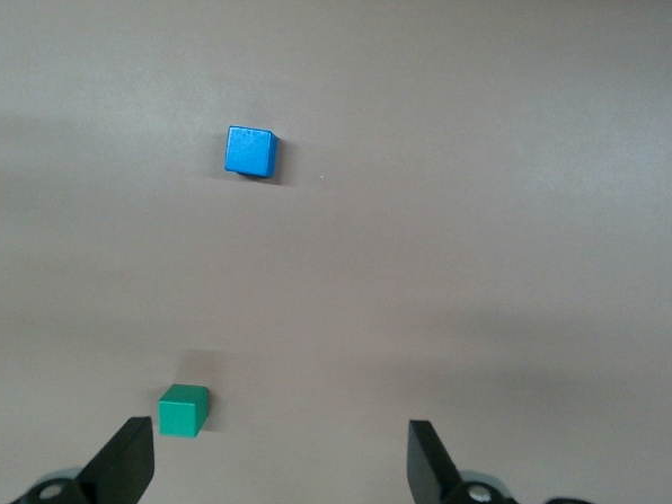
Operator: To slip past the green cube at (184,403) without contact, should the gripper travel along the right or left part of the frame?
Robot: right
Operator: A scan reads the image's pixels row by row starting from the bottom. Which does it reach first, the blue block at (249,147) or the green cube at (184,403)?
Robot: the green cube
